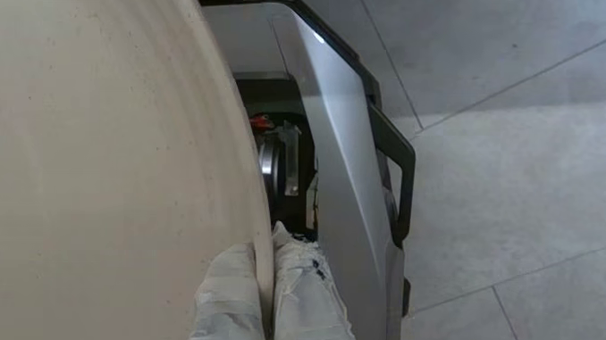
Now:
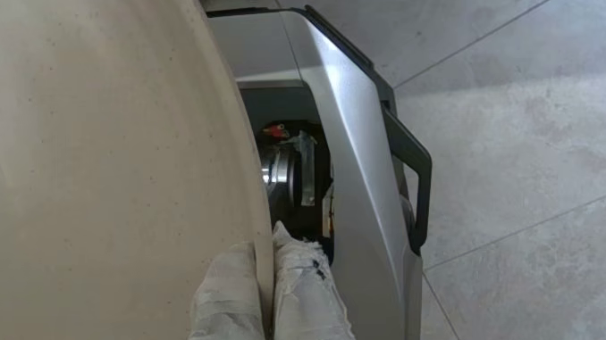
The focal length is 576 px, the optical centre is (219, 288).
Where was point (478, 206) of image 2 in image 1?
[558, 223]
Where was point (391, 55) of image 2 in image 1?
[482, 67]
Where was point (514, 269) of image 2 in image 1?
[589, 287]
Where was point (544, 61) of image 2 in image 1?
out of view
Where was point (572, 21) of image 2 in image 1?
out of view
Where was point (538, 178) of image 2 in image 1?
out of view
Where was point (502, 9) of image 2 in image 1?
out of view
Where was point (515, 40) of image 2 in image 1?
out of view
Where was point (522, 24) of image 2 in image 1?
out of view
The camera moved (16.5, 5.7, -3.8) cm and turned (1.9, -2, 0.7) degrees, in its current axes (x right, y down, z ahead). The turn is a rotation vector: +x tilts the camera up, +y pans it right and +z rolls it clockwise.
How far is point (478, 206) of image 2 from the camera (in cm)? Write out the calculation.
Same point in image 1: (558, 223)
Lens distortion: small
With the camera's turn undone = (558, 223) rotated by (-1.9, 2, -0.7) degrees = (584, 237)
Parallax in x = 584 − 478 = 106 px
Pixels from centre = 584 − 219 = 365 px
Depth = (focal length × move right − pixels from centre × move ahead) ÷ parallax = (576 × 16.5 − 365 × (-3.8)) ÷ 106 = (9504 − (-1387)) ÷ 106 = 10891 ÷ 106 = 102.7 cm
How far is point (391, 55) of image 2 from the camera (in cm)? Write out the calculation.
Same point in image 1: (482, 67)
Lens distortion: small
With the camera's turn undone = (482, 67) rotated by (-1.9, 2, -0.7) degrees = (501, 82)
Parallax in x = 501 − 391 = 110 px
Pixels from centre = 501 − 219 = 282 px
Depth = (focal length × move right − pixels from centre × move ahead) ÷ parallax = (576 × 16.5 − 282 × (-3.8)) ÷ 110 = (9504 − (-1071.6)) ÷ 110 = 10575.6 ÷ 110 = 96.1 cm
